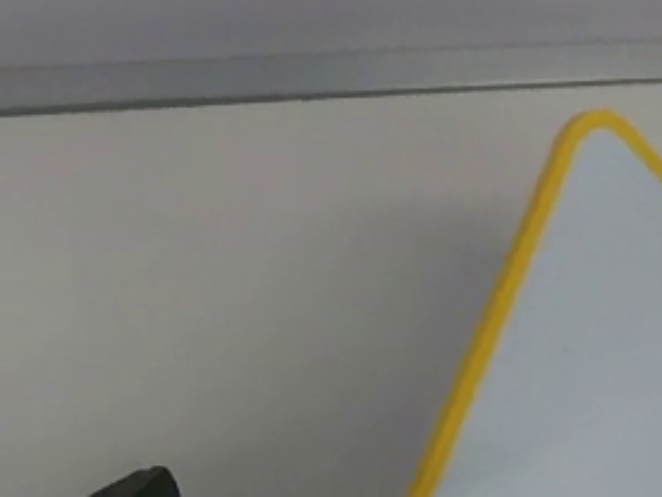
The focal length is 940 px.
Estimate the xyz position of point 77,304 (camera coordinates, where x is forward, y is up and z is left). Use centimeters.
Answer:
(45.2, -2.7, 11.6)

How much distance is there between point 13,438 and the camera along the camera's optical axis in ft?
1.412

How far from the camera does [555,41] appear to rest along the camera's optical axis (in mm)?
502

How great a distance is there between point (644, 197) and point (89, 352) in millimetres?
260

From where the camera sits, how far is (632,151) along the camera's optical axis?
0.310 m

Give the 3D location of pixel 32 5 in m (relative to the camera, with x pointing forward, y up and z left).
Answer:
(0.473, 0.110, 0.136)

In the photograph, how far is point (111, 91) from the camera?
0.502m

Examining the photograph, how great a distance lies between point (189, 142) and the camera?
0.480 meters

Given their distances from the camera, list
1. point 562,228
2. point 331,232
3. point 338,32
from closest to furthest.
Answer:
point 562,228, point 331,232, point 338,32

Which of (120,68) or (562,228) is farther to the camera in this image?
(120,68)

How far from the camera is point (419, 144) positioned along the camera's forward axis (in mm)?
471

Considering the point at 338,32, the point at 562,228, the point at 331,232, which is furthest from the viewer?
the point at 338,32

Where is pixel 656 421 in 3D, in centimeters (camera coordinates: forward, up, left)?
(31.7, -6.1, -11.5)

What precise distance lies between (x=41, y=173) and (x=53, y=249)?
0.132 ft

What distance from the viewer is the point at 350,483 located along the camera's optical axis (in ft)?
1.348

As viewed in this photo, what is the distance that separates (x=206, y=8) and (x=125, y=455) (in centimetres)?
21.3

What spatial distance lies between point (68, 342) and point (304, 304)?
10.9 cm

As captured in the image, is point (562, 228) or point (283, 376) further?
point (283, 376)

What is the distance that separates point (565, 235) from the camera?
296 millimetres

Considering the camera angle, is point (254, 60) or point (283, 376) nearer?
point (283, 376)

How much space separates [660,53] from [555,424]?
0.900 feet

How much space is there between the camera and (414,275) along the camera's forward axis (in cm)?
44.5

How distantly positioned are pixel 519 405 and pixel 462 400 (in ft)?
0.078
